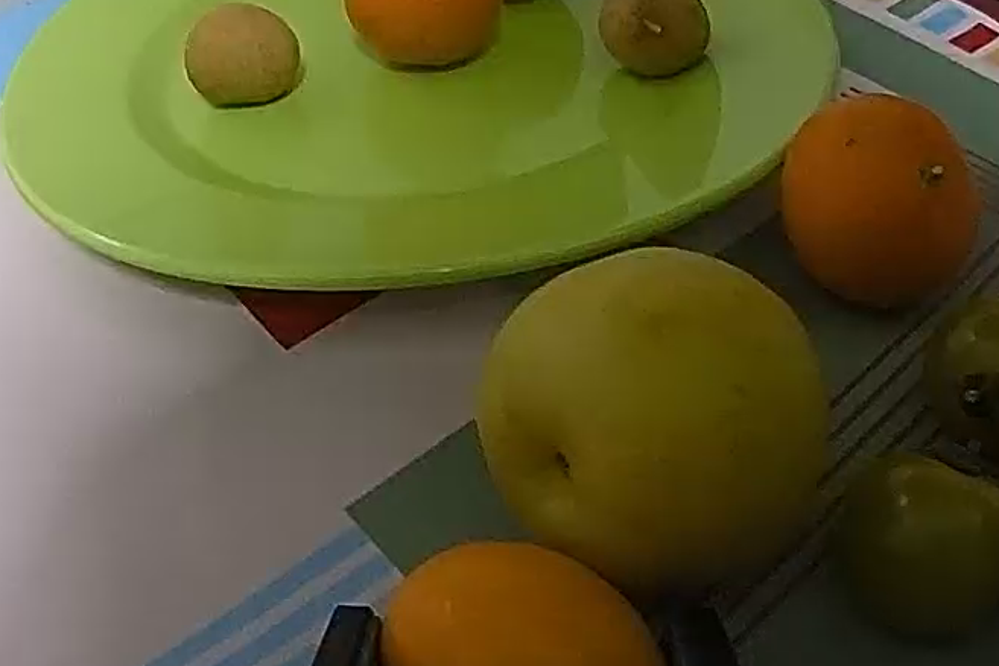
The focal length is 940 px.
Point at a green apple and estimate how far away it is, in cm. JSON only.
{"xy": [656, 402], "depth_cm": 11.3}
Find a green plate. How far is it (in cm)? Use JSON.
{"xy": [529, 155], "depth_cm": 20.8}
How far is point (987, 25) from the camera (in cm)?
27.5
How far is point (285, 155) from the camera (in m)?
0.209
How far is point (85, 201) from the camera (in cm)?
18.0
